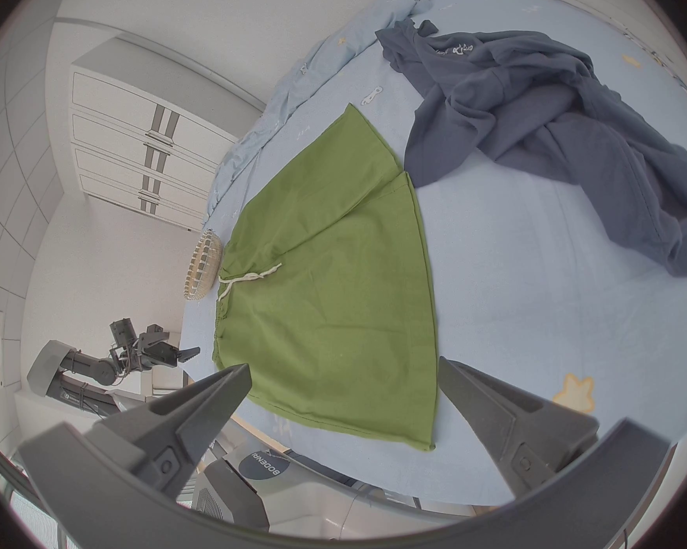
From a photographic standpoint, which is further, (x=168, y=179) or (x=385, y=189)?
(x=168, y=179)

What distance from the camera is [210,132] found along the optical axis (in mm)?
1042

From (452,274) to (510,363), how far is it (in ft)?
0.277

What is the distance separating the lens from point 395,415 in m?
0.153

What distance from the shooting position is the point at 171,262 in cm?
251.4

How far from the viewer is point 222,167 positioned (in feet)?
2.883

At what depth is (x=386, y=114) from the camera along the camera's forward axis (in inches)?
10.33

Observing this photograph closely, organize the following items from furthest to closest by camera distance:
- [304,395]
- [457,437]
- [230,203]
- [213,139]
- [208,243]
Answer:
[213,139]
[230,203]
[208,243]
[304,395]
[457,437]

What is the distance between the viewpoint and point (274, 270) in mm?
337

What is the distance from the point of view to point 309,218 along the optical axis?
28.1 cm

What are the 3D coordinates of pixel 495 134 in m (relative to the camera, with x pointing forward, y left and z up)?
(0.129, -0.136, 0.122)

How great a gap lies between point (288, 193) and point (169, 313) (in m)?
3.332

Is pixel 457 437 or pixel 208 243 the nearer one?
pixel 457 437

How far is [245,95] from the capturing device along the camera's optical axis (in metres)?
1.182

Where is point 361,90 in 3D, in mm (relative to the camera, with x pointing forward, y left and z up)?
(329, -39, 383)

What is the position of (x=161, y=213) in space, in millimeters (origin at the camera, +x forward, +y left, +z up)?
(1711, 2029, 664)

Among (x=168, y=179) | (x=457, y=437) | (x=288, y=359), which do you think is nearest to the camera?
(x=457, y=437)

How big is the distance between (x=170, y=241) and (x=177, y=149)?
6.332 ft

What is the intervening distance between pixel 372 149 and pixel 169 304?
3.502 m

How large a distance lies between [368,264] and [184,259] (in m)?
3.564

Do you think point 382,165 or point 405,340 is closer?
point 405,340

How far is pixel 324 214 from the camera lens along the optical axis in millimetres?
269

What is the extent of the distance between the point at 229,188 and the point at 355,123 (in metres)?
0.885
